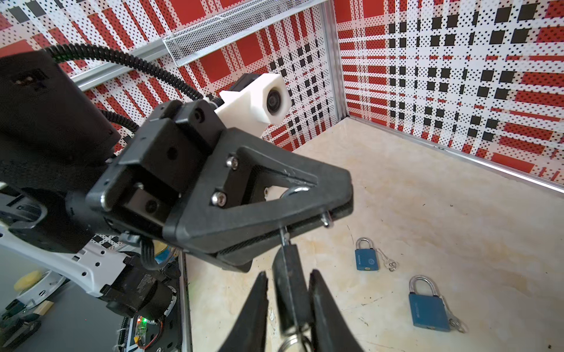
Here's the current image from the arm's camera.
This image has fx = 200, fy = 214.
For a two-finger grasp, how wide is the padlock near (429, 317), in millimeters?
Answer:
47 mm
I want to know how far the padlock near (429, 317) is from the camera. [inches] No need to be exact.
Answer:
11 in
